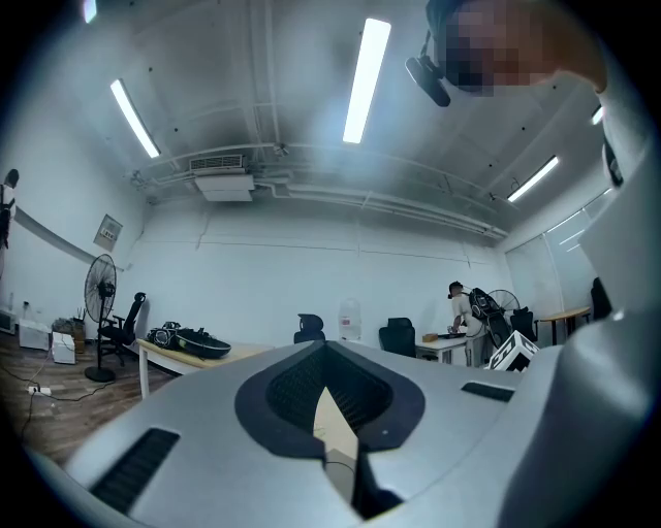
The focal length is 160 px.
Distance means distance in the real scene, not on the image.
line length the point at 464,188 to the point at 203,193:
5.3 metres
real distance the point at 374,340 to the point at 297,334:
1.4 metres
the point at 462,268 depth (from camera):
2.7 metres
the point at 203,193 depth from viewpoint:
2.1 metres
camera depth of the point at 389,151:
2.3 metres
more distant: the point at 374,340 or the point at 297,334:
The point at 374,340
the point at 319,153 distance to camera:
2.2 metres
direct distance the point at 389,151–the point at 462,268:
2.7 metres
